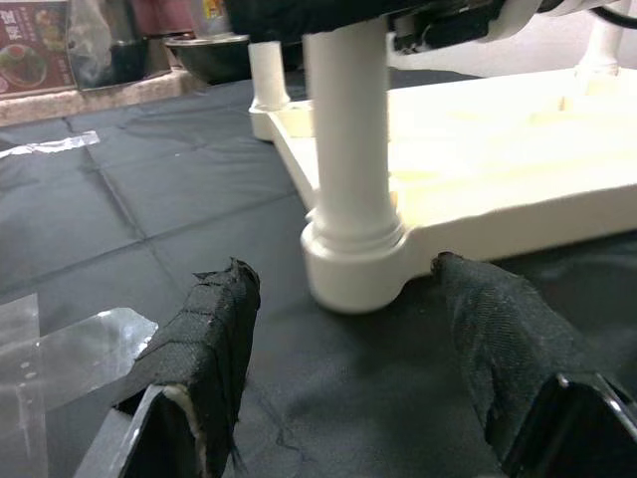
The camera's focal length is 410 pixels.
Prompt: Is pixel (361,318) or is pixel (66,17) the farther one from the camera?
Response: Pixel (66,17).

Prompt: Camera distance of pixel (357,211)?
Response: About 185 mm.

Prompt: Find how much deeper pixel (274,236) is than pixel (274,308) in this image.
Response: About 68 mm.

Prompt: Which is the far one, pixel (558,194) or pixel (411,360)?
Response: Pixel (558,194).

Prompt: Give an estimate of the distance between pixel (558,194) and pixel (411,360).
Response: About 122 mm.

